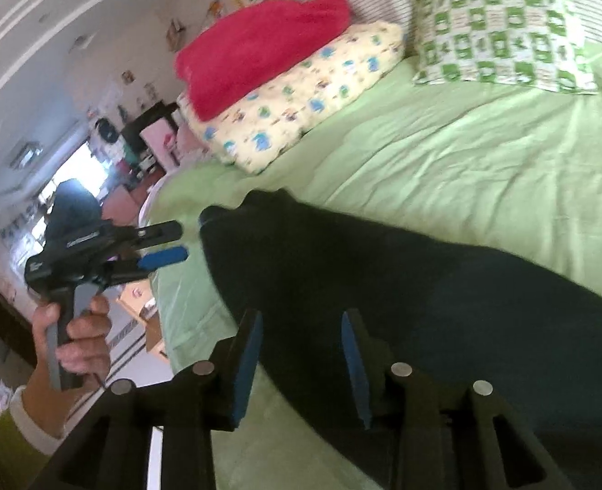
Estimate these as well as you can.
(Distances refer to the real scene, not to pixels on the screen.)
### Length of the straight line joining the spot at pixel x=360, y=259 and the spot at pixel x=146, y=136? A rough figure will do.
1760 millimeters.

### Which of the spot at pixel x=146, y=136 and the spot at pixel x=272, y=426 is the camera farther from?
The spot at pixel x=146, y=136.

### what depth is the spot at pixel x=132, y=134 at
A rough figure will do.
2009 millimeters.

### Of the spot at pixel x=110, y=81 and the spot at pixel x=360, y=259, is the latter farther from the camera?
No.

